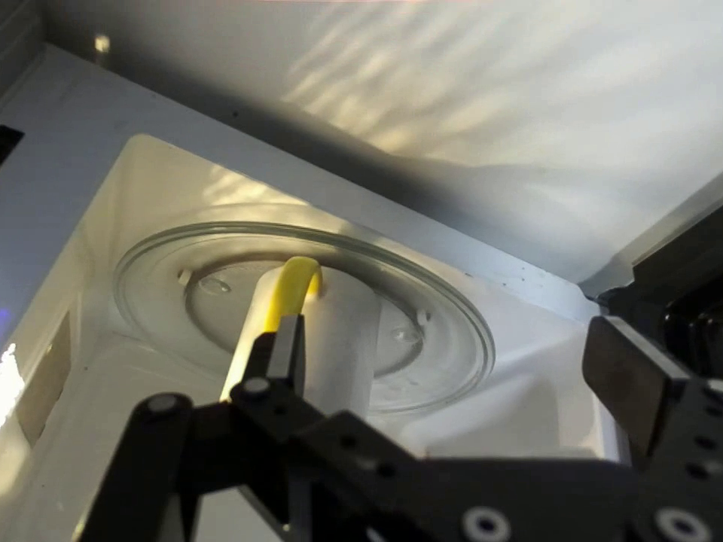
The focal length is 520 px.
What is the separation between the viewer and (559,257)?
13.13 inches

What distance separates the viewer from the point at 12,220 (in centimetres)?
19.4

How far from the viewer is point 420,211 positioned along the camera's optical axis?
12.50 inches

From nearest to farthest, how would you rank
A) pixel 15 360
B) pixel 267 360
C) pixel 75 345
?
pixel 267 360
pixel 15 360
pixel 75 345

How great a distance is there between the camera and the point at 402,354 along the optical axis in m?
0.379

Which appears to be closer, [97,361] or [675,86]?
[675,86]

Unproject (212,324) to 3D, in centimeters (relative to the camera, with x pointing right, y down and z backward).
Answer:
(-11.1, 4.0, -38.0)

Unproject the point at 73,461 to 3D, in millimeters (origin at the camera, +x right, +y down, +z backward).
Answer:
(-225, 149, -394)

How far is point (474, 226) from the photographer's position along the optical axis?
32.2 cm

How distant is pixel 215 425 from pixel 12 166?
0.534ft

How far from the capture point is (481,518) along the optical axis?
0.242 ft

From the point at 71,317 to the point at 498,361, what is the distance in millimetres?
265

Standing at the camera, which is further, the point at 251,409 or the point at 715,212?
the point at 715,212

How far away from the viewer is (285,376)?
11.9cm

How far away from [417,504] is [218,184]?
0.217 meters

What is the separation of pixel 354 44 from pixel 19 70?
0.147 metres

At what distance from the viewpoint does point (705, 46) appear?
0.216 meters
